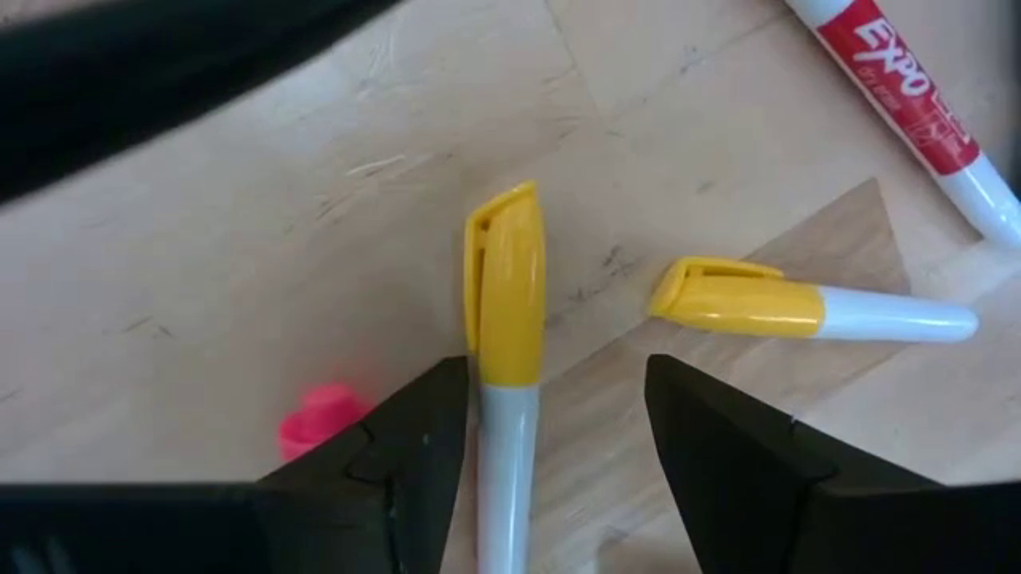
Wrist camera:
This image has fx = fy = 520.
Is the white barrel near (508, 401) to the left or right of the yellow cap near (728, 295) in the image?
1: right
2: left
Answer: 2: left
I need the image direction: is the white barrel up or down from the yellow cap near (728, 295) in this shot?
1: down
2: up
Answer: 1: down
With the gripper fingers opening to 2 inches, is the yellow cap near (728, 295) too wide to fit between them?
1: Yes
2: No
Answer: 2: No
